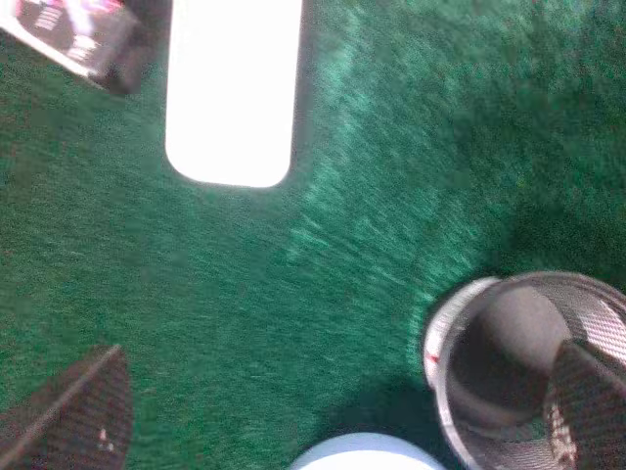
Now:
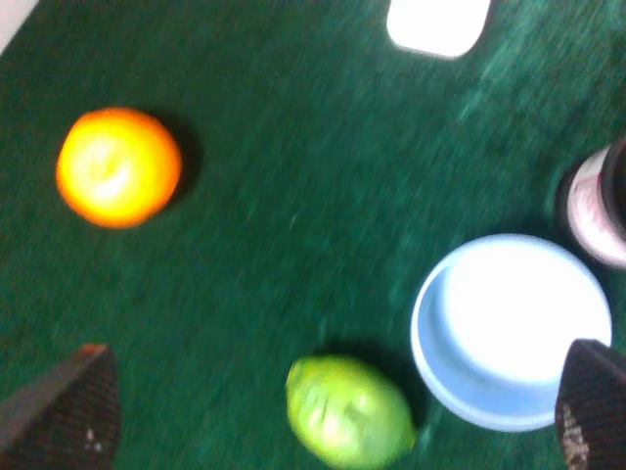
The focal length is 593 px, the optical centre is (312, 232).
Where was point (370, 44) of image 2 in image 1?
[166, 182]
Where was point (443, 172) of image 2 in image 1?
[278, 330]
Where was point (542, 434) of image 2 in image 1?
out of view
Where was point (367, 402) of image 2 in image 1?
out of view
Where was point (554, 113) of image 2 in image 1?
[398, 240]
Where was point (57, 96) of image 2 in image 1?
out of view
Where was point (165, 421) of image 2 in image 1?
out of view
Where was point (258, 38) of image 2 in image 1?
[27, 192]
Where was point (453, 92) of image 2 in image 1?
[275, 230]
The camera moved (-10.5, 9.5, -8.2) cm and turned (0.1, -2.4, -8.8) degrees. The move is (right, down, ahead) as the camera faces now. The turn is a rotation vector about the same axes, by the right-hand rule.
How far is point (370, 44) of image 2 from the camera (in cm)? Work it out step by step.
In image 1: (166, 182)
Lens distortion: small
With the camera's turn undone = (166, 182) rotated by (-0.1, 2.4, 8.8) degrees = (201, 164)
Disparity in x = 201 - 370 = -169 px
Pixels from centre = 201 - 312 = -111 px
Depth = (focal length · move right - pixels from centre · move ahead) / disparity = (593 · (-10.5) - (-111) · (-8.2)) / (-169) = (-6226.5 - 910.2) / (-169) = -7136.7 / (-169) = 42.2 cm
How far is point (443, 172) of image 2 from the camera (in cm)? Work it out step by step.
In image 1: (278, 330)
Lens distortion: small
With the camera's turn undone = (278, 330) rotated by (-0.1, 2.4, 8.8) degrees = (288, 326)
Disparity in x = 288 - 443 = -155 px
Pixels from centre = 288 - 312 = -24 px
Depth = (focal length · move right - pixels from centre · move ahead) / disparity = (593 · (-10.5) - (-24) · (-8.2)) / (-155) = (-6226.5 - 196.8) / (-155) = -6423.3 / (-155) = 41.4 cm
